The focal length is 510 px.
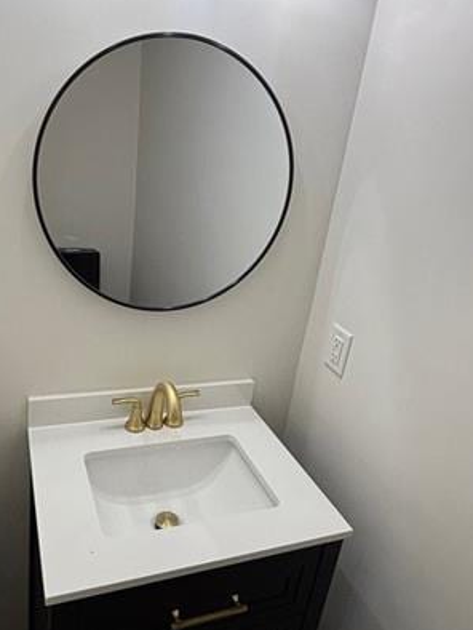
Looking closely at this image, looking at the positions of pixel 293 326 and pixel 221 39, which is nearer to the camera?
pixel 221 39

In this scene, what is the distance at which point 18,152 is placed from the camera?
3.24 feet

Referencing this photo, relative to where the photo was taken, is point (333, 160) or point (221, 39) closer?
point (221, 39)

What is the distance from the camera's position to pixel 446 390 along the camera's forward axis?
1.03 m

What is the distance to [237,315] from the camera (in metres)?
1.34

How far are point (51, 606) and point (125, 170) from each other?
85cm

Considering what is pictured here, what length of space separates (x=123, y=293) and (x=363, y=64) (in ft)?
2.54

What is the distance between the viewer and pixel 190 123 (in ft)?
3.71

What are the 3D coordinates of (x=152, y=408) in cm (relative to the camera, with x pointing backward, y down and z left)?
(-126, 23, 21)

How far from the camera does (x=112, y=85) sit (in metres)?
1.02

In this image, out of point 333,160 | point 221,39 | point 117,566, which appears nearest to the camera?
point 117,566

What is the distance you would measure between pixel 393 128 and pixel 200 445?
0.86 meters

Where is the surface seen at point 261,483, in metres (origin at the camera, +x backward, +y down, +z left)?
(-1.22, 0.39, -0.05)

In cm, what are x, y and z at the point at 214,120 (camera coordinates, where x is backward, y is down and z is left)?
(-114, -44, 5)

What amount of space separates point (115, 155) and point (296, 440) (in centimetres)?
93

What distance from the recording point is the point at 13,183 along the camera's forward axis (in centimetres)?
100

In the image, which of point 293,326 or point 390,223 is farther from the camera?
point 293,326

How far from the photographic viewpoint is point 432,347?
3.48ft

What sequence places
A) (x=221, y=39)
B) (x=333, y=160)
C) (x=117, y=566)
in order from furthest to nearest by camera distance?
(x=333, y=160), (x=221, y=39), (x=117, y=566)

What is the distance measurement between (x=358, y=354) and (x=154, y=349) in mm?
497

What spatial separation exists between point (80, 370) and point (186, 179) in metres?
0.52

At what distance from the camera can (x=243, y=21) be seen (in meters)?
1.07

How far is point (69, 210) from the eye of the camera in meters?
1.07
